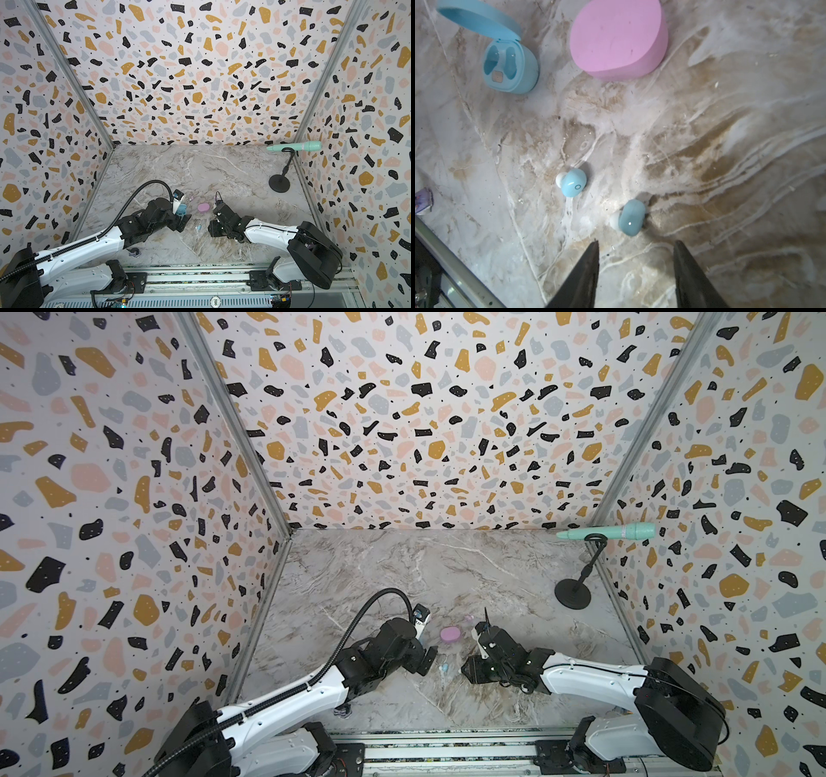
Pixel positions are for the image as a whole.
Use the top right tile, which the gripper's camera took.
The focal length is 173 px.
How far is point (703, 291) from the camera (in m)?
0.061
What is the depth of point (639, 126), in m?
0.116
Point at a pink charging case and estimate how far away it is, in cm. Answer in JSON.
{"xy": [617, 40], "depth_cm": 9.2}
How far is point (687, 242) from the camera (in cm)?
10.5
